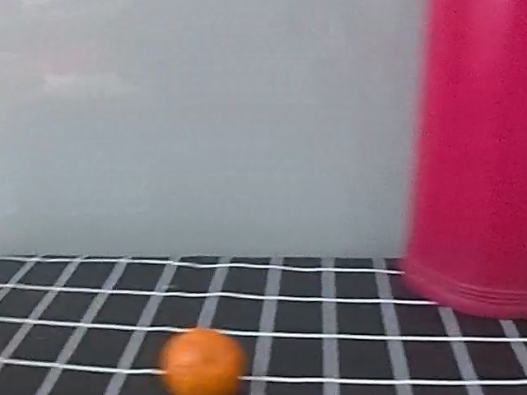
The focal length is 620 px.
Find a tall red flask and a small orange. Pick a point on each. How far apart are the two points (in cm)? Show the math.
Tall red flask: at (520, 90), depth ≈ 34.6 cm
Small orange: at (200, 364), depth ≈ 28.1 cm
Offset in the image plane ≈ 23.2 cm
Depth offset = 34.6 - 28.1 = 6.5 cm
Distance = √(offset in the image plane² + depth offset²) = √(23.2² + 6.5²) = 24.1 cm
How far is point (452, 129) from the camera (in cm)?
37.6
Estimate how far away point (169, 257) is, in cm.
45.6
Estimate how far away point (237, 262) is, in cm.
45.4
